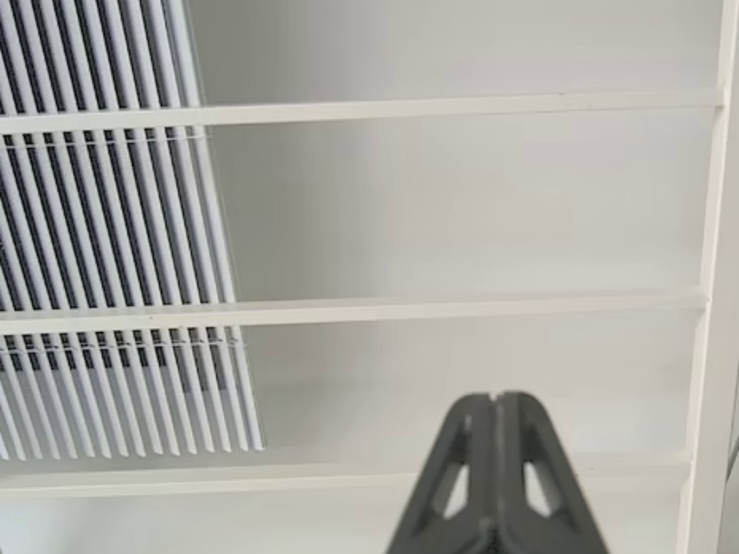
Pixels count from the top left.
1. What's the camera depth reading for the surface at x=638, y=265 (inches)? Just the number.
39.1
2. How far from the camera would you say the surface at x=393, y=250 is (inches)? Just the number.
40.4
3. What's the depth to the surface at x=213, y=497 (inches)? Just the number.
40.9
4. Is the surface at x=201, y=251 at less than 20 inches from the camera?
No.
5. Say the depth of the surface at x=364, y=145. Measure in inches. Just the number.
38.9
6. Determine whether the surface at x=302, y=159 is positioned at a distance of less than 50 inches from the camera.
Yes.
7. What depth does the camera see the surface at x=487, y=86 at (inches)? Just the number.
37.3
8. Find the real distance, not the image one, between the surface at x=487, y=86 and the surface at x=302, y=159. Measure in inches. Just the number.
9.6
